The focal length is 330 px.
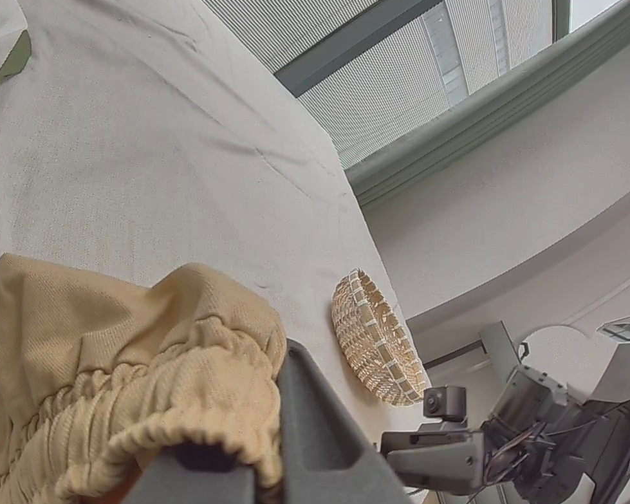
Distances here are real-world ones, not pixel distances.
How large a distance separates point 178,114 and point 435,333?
2461 millimetres

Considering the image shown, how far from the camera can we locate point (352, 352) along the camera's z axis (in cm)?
56.2

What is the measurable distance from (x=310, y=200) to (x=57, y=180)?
2.139ft

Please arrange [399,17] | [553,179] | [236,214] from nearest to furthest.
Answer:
[236,214] → [399,17] → [553,179]

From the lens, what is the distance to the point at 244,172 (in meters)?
0.570

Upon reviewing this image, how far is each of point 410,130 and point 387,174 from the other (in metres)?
0.296

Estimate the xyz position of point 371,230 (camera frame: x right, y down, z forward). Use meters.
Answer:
(0.373, -0.133, 2.215)

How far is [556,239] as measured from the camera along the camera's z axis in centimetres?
171.0

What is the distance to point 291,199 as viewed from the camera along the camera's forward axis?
0.723m

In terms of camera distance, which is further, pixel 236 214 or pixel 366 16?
pixel 366 16

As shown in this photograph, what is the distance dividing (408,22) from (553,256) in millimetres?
1693

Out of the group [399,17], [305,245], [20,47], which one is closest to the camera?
[20,47]

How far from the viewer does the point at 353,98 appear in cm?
151.9

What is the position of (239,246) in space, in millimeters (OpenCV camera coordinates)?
(-105, -6, 460)

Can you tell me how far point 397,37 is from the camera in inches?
50.30

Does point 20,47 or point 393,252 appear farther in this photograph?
point 393,252

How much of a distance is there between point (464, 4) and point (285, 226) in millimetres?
1424

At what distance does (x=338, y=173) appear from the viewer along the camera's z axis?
1.361 meters

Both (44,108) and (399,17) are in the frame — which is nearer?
(44,108)

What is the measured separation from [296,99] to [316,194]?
68.8 cm

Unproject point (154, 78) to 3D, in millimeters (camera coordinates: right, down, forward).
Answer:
(-241, -256, 418)

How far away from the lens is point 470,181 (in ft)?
6.508

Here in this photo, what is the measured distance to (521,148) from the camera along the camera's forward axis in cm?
185.7
